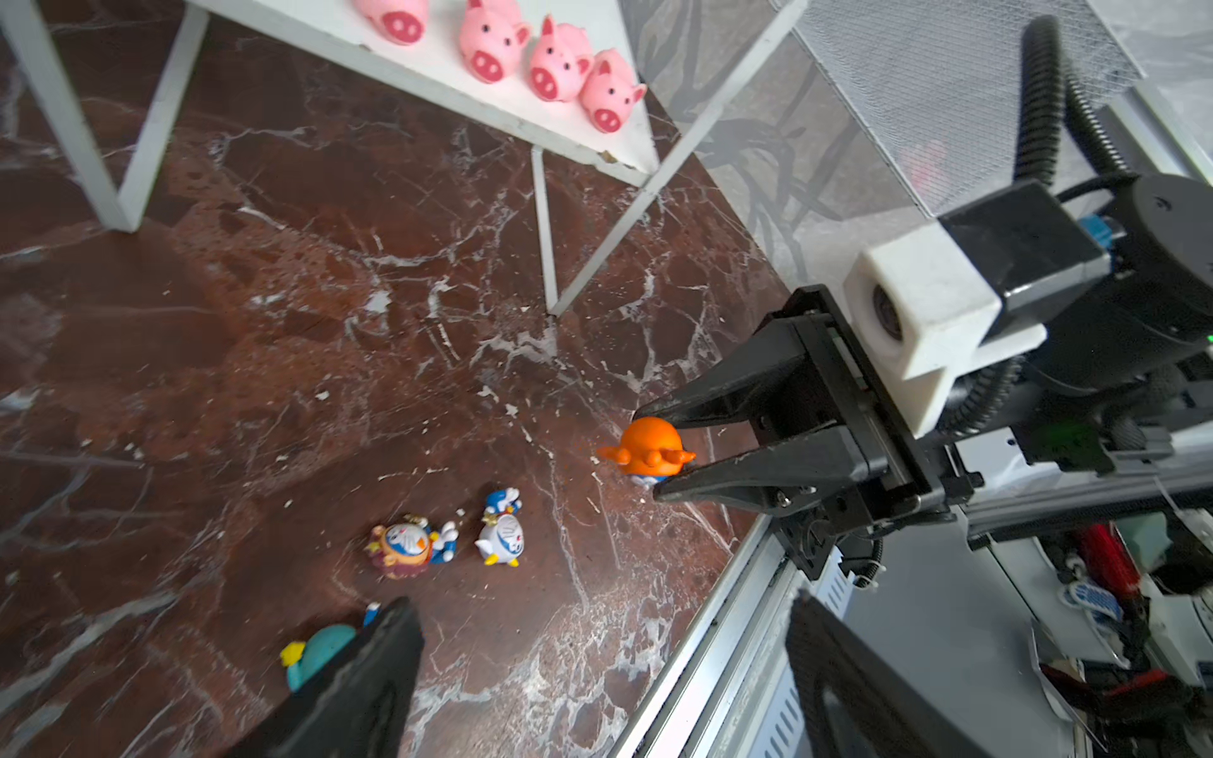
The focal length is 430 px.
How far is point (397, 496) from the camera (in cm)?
27.6
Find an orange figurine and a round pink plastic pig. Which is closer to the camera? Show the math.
Orange figurine: pixel (651, 456), depth ≈ 17.2 cm
Round pink plastic pig: pixel (494, 35), depth ≈ 21.0 cm
Compare the depths: 17.2 < 21.0
Closer: orange figurine
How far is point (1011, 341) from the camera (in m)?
0.123
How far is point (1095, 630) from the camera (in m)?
0.617
